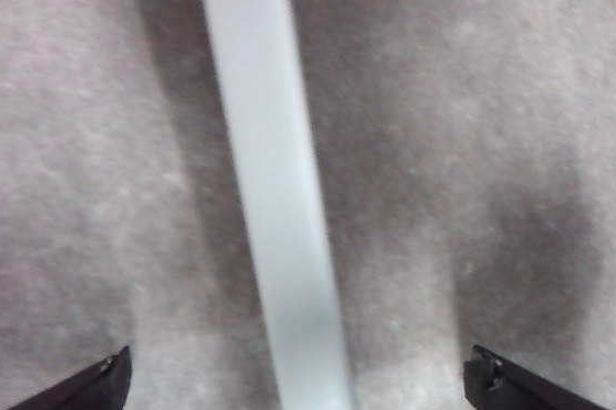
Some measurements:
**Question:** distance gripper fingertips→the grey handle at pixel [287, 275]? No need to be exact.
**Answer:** 3cm

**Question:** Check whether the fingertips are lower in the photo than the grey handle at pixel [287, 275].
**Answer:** yes

